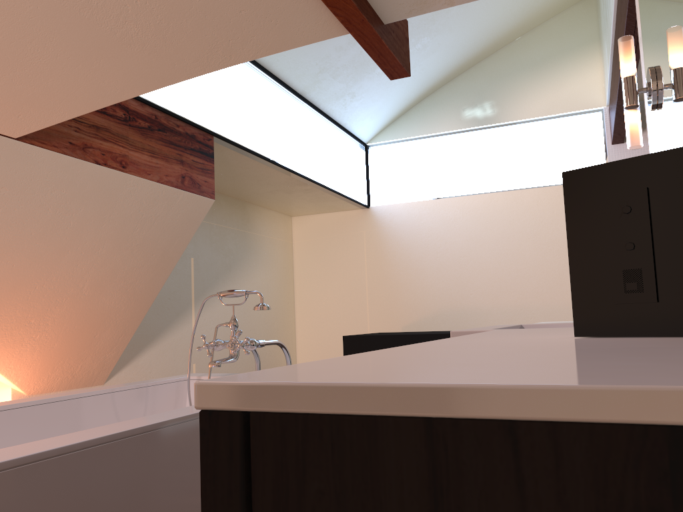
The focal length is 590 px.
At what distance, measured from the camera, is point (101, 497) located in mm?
1209

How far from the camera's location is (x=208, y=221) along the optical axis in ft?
14.7

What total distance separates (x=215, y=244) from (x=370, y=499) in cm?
445

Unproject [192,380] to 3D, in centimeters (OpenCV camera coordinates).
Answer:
(-65, 44, 259)

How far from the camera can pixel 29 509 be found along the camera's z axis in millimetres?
1057

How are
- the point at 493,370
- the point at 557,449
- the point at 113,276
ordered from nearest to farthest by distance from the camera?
the point at 557,449
the point at 493,370
the point at 113,276

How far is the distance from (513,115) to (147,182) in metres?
3.43

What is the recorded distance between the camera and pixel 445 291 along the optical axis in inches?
202

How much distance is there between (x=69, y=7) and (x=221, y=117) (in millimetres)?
1654

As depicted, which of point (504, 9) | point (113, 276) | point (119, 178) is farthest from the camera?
point (504, 9)

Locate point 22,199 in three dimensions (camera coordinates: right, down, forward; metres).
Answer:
(-1.22, -0.31, 2.26)

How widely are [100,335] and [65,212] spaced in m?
0.89

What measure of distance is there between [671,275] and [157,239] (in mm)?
2798

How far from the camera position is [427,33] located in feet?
14.6

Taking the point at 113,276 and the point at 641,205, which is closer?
the point at 641,205

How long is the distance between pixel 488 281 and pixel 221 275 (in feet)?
7.24

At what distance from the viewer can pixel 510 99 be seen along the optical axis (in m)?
5.06

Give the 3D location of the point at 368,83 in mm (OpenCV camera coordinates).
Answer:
(213, -1550, 4658)

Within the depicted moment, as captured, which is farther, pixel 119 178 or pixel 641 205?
pixel 119 178

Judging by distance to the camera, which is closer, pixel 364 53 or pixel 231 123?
pixel 231 123

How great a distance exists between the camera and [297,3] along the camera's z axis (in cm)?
219

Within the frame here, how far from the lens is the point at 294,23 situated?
89.6 inches

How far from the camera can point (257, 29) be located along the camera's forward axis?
222 centimetres
